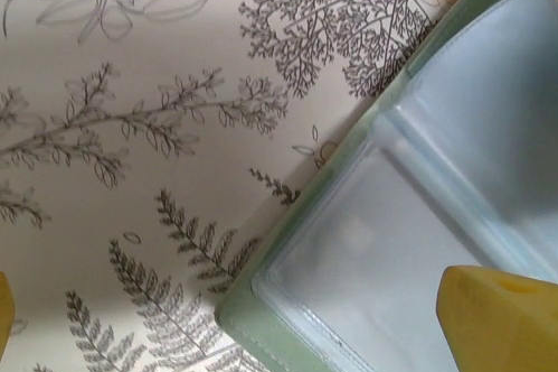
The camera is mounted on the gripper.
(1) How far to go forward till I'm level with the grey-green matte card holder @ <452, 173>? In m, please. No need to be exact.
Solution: around 0.06 meters
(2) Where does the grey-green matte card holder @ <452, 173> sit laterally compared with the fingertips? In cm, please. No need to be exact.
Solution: right: 8 centimeters
